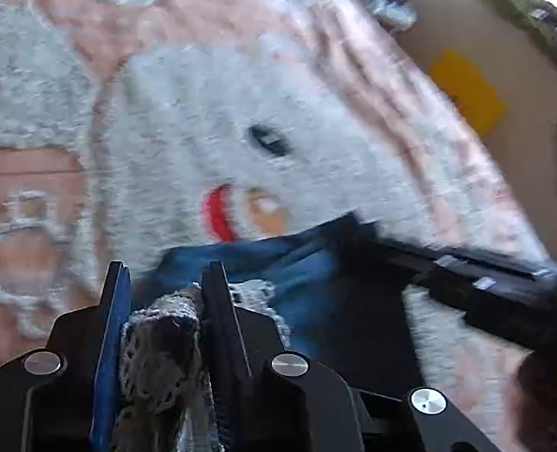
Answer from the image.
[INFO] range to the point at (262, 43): 36.3 centimeters
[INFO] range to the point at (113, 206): 18.4 centimeters
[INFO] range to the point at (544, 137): 145.2 centimeters
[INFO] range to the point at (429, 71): 161.6 centimeters
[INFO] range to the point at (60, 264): 15.5 centimeters
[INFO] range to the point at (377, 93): 43.7 centimeters
